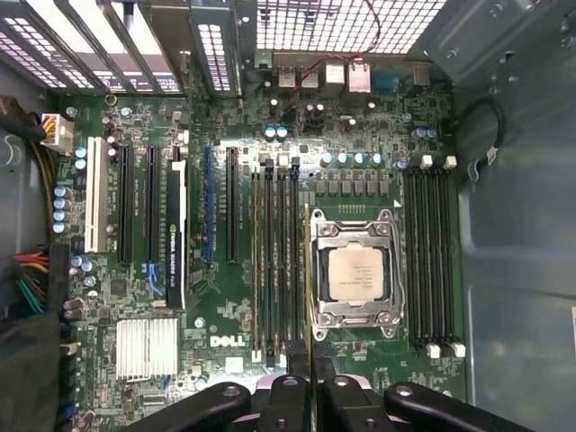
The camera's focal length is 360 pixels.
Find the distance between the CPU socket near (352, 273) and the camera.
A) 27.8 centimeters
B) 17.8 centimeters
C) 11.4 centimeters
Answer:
A
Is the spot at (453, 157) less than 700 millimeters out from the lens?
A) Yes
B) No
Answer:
A
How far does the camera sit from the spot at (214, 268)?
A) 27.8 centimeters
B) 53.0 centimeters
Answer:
A
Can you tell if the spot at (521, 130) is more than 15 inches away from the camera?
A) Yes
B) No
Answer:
B
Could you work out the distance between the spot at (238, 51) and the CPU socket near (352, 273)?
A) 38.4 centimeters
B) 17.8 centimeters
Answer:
B
